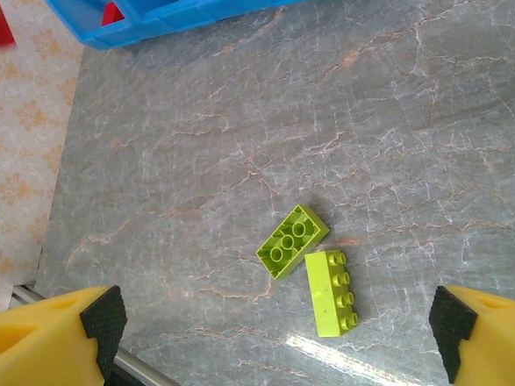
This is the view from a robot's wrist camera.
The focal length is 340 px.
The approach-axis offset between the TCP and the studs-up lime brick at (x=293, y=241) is 7 inches.
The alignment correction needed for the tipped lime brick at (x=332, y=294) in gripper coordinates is 2 inches to the right and 5 inches down.
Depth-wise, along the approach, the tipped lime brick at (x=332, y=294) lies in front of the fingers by 5 inches.
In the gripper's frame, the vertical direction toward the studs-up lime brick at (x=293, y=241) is down.
